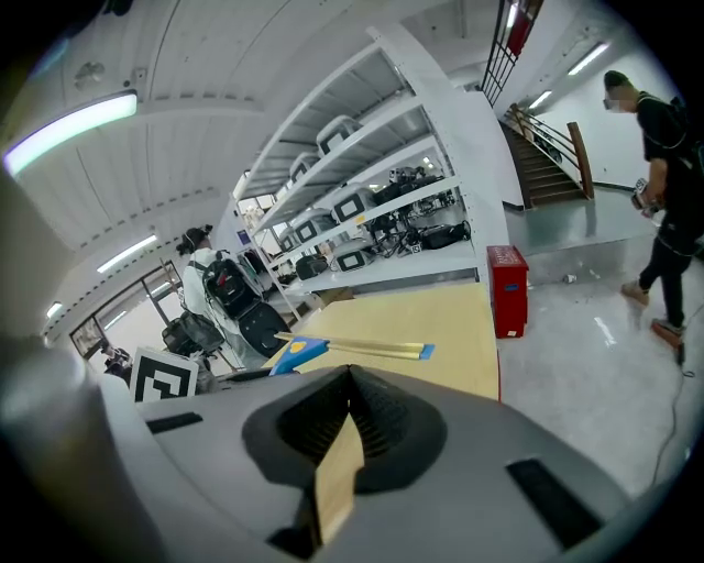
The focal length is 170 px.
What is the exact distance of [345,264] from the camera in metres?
1.453

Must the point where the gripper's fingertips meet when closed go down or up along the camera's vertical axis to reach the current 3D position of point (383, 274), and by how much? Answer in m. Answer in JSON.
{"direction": "up", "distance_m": 0.131}

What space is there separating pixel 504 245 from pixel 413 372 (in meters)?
1.178

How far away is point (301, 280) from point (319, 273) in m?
0.284

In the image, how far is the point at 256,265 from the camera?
444.5 centimetres

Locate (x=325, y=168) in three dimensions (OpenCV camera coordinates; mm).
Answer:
(-184, -803, 995)

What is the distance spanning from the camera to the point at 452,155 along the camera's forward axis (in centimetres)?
55.8

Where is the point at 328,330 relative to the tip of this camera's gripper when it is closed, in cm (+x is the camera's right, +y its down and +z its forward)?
(-7.1, 9.6, 43.2)

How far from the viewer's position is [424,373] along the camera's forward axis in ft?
0.812

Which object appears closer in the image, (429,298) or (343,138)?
(429,298)

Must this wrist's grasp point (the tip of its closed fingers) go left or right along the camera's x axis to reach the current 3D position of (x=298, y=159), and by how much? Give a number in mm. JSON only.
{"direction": "left", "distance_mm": 408}

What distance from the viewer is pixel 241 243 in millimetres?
4363

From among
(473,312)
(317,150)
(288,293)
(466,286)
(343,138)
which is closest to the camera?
(473,312)

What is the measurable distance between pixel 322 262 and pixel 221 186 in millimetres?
2510

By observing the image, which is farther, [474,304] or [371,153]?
[371,153]

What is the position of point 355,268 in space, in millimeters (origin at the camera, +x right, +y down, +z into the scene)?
(34, -147, 1440)

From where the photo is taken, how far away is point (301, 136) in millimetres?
1052

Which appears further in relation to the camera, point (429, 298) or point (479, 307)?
point (429, 298)

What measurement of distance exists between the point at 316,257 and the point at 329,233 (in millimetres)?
856

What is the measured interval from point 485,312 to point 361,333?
11.96 inches

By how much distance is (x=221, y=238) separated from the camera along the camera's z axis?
3.926 metres

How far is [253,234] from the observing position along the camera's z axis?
1.653m

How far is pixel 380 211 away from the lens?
0.875 meters

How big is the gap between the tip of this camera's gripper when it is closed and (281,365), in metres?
0.144

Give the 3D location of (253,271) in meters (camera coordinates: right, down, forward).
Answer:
(-2.788, -0.417, 4.307)

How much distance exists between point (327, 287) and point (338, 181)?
3.362 ft

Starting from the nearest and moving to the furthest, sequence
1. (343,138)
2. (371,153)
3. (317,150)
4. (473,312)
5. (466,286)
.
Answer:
1. (473,312)
2. (466,286)
3. (343,138)
4. (371,153)
5. (317,150)
